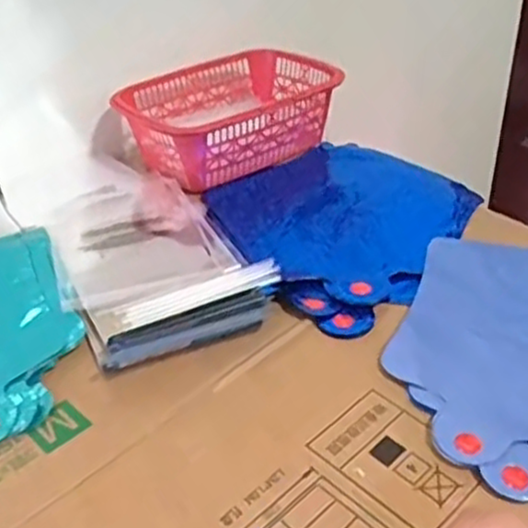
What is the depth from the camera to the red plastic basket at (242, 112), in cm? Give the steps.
Opposite edges: (138, 146), (345, 77)
True span across the view ≈ 22.2 cm
Span in pixels = √((345 − 138)² + (146 − 77)²) = 218 px
Focal length ≈ 730 px
Distance from the camera = focal length × true span ÷ span in pixels = 730 × 22.2 ÷ 218 = 74.3 cm
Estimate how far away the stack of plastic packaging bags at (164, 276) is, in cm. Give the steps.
Opposite edges: (63, 205), (229, 334)
True span across the view ≈ 17.6 cm
Span in pixels = √((229 − 63)² + (334 − 205)²) = 210 px
Distance from the camera = focal length × true span ÷ span in pixels = 730 × 17.6 ÷ 210 = 61.2 cm
